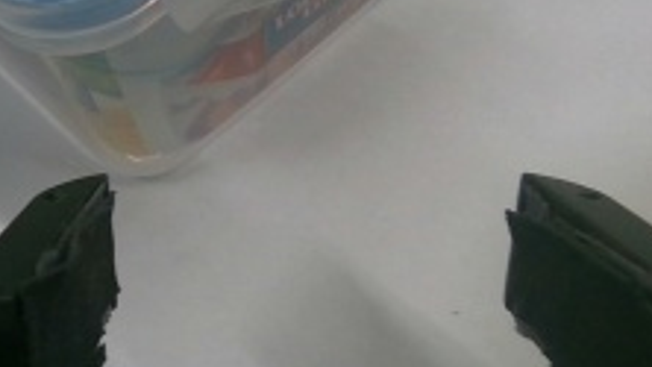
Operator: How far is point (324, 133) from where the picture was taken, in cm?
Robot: 16.3 cm
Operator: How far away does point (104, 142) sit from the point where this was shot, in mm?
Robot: 147 mm
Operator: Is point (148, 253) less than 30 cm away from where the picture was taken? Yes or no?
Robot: yes
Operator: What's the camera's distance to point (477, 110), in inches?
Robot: 6.6 in
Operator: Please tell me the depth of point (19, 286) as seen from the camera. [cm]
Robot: 6.3 cm
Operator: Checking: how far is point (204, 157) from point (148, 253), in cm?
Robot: 2.8 cm
